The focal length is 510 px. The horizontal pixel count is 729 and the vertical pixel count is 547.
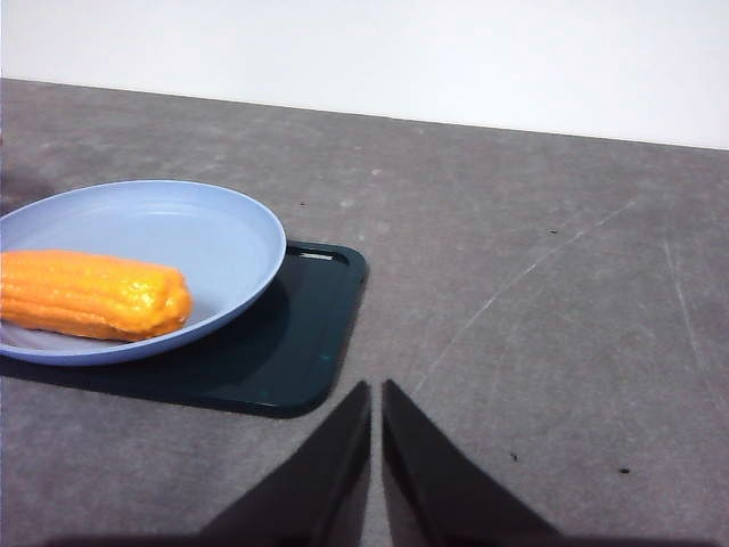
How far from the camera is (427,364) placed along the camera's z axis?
0.980 ft

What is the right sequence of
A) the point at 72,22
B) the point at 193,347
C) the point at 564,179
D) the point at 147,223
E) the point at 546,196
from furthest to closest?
the point at 72,22, the point at 564,179, the point at 546,196, the point at 147,223, the point at 193,347

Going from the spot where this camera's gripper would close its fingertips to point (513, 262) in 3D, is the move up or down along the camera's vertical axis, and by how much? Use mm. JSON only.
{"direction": "up", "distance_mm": 37}

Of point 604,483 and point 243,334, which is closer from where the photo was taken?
point 604,483

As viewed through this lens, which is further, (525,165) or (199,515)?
(525,165)

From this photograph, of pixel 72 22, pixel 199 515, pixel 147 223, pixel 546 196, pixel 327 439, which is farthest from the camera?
pixel 72 22

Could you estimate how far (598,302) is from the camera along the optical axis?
35.9 centimetres

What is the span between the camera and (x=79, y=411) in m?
0.255

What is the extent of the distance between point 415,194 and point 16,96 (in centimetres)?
58.7

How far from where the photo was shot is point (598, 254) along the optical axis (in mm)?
414

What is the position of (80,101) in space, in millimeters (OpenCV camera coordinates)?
(-392, -228, 691)

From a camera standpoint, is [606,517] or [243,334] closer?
[606,517]

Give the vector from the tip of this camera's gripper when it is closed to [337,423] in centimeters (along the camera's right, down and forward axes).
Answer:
(-0.8, -0.1, -2.7)

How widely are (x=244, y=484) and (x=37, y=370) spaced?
13.5 cm

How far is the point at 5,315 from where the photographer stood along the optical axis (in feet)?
0.924

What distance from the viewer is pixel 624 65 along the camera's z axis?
606mm

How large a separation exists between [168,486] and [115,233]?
0.228m

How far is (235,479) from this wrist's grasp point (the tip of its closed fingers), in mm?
139

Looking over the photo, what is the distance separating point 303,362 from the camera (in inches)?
11.42

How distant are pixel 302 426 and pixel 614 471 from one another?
152mm

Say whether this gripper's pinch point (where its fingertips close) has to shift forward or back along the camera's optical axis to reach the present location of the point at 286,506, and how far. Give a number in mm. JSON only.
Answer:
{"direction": "back", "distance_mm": 52}

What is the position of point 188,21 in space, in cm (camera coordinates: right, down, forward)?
(-23.1, -31.4, 64.6)

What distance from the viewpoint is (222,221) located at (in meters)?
0.402

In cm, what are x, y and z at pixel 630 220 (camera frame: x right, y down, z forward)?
(23.4, -4.7, 47.0)

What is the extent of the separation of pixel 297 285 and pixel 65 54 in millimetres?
575

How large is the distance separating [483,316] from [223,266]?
0.598ft

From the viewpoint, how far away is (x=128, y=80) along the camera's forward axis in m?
0.697
